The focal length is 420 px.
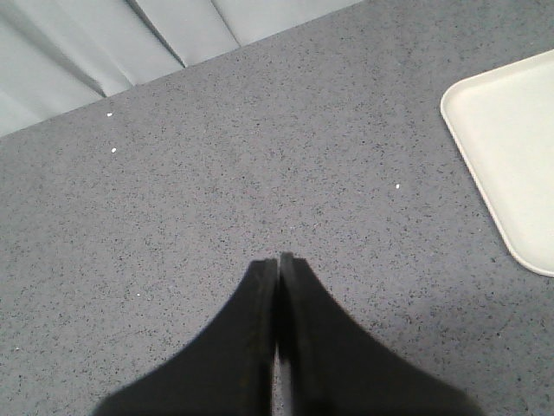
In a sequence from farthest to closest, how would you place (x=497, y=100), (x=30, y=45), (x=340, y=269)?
(x=30, y=45), (x=497, y=100), (x=340, y=269)

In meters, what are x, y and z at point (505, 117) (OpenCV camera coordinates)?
(0.224, -0.070, 0.422)

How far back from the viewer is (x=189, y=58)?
0.632 m

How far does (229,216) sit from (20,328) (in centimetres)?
27.8

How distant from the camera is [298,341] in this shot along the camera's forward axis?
0.080 m

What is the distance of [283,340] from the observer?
0.350 ft

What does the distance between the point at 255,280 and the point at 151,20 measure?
54.8 centimetres

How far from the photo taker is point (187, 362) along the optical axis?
70 mm

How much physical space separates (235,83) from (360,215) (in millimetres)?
277

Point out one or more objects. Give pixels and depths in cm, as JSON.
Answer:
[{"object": "plate", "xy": [510, 147], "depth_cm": 40.5}]

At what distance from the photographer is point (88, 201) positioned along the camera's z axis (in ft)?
1.865

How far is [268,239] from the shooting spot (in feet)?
1.460

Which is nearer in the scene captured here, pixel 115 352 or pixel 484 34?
pixel 115 352

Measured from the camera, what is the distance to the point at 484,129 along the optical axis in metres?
0.424

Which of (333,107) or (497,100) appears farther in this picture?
(333,107)

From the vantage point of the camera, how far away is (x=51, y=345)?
0.470 meters

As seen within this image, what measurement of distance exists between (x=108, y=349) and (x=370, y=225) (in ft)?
0.973

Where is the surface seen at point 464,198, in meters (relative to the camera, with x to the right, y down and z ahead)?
(0.173, 0.009, 0.396)
